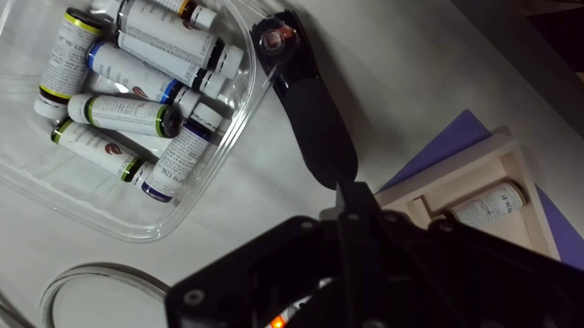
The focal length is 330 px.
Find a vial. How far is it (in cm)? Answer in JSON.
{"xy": [177, 162], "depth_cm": 24.9}
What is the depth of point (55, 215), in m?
0.293
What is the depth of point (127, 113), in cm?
23.5
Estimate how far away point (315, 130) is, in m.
0.223
